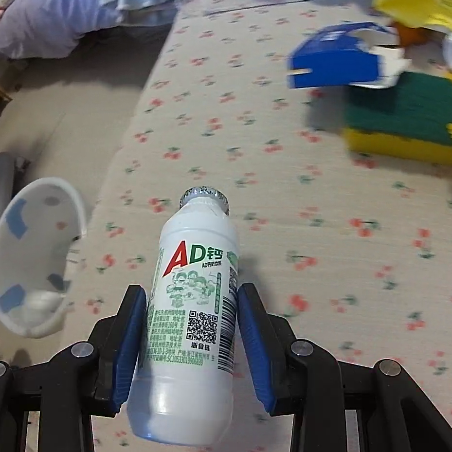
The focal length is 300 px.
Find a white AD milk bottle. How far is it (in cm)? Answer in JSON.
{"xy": [180, 400], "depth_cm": 8.2}
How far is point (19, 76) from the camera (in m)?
1.444
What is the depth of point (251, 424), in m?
0.150
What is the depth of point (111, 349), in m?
0.078
